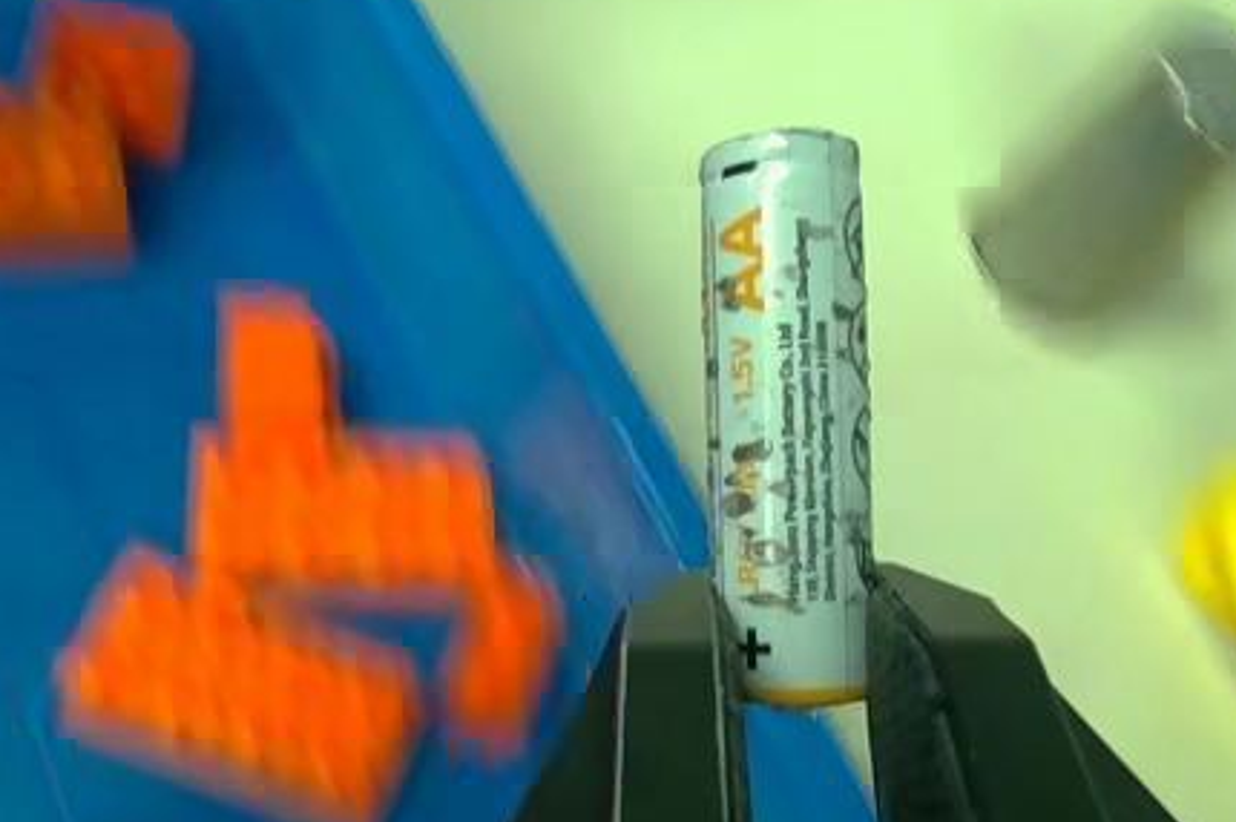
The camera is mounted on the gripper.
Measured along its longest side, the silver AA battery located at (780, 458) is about 0.048 m.
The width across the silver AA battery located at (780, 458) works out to 0.014 m.
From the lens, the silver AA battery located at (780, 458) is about 0.095 m away.
